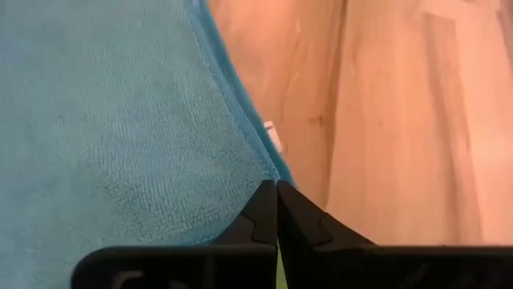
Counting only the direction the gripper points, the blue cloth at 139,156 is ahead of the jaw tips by 25 mm.
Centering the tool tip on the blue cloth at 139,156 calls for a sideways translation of 69 mm left.
